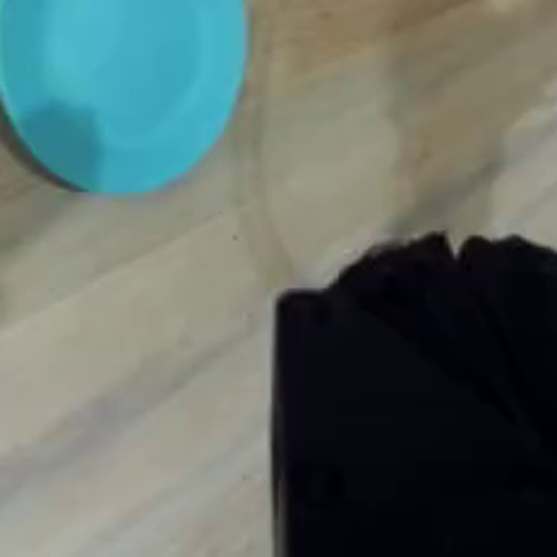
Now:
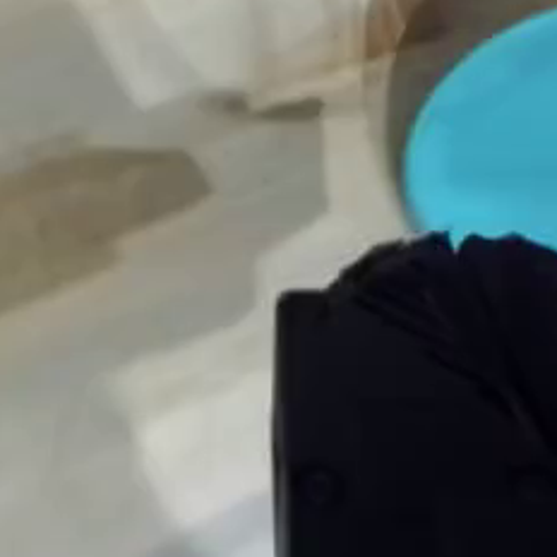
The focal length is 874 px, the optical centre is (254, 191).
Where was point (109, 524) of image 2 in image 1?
out of view
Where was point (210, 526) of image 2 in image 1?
out of view
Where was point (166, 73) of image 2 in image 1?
out of view
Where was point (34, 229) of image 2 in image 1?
out of view
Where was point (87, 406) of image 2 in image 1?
out of view
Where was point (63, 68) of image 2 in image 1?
out of view
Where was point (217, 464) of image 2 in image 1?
out of view
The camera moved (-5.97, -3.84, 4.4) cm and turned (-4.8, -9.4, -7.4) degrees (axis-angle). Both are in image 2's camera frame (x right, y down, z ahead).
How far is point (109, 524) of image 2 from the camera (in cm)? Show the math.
In image 1: out of view, so can't triangulate
Depth by eye ≈ 26.2 cm
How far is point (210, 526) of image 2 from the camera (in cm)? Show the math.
In image 1: out of view, so can't triangulate
Depth by eye ≈ 28.5 cm
